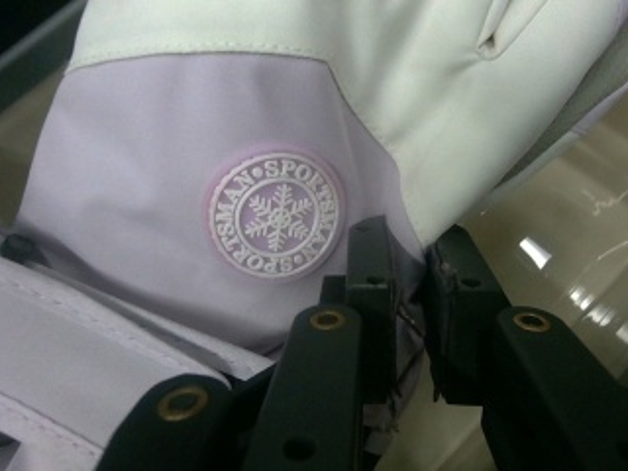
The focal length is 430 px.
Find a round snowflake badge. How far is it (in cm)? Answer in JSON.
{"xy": [275, 201], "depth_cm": 8.8}
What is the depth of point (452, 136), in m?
0.09
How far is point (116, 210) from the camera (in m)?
0.09
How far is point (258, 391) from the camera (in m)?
0.07
